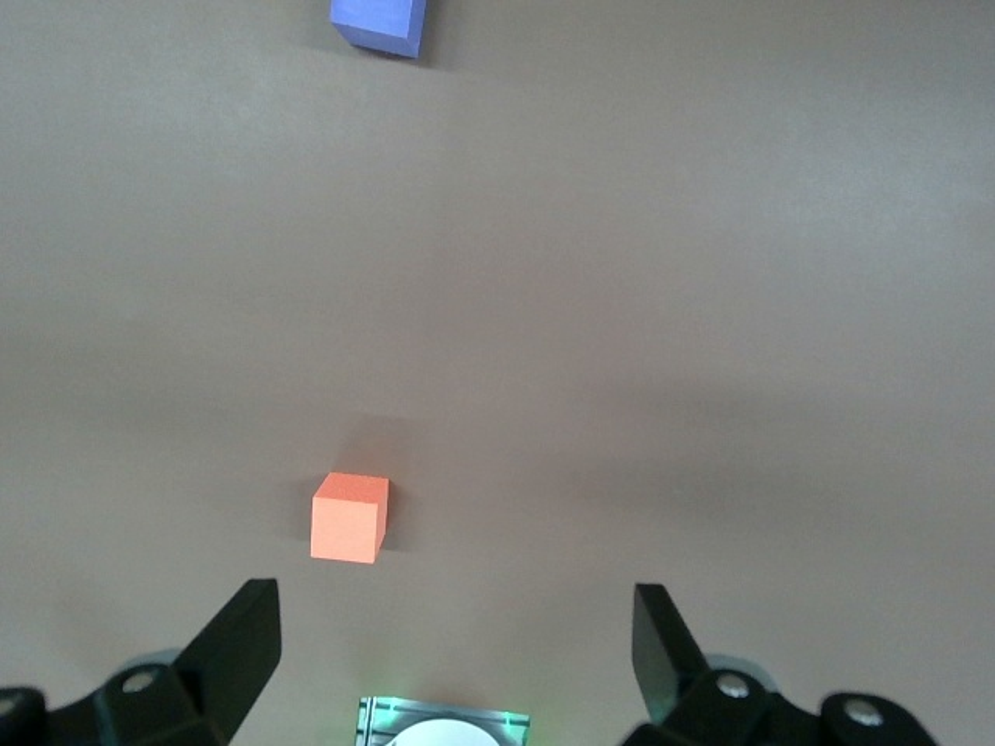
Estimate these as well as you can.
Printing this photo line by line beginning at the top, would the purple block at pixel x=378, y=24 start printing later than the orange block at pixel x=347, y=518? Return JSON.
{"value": "no"}
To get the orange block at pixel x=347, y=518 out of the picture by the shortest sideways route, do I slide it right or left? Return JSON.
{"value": "left"}
